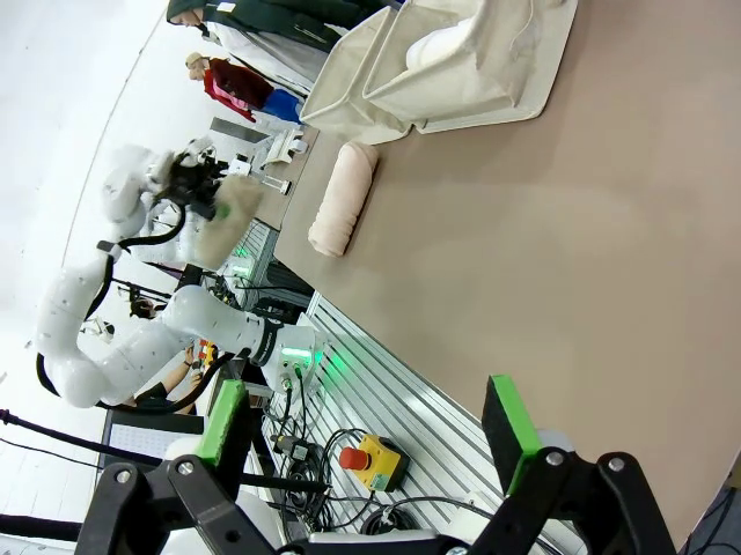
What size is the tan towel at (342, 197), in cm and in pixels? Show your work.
Actual size ≈ 21.5 cm
Endpoints: (322, 253), (363, 144)
Apparent size = √((363 − 322)² + (253 − 144)²) = 116 px
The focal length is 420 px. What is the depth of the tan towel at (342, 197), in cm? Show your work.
Distance = focal length × actual size ÷ apparent size = 420 × 21.5 ÷ 116 = 77.8 cm
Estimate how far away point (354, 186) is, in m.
0.738
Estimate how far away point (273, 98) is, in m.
3.167
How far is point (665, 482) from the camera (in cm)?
22.0
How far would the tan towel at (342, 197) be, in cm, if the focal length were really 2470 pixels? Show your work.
Distance = focal length × actual size ÷ apparent size = 2470 × 21.5 ÷ 116 = 457.8 cm
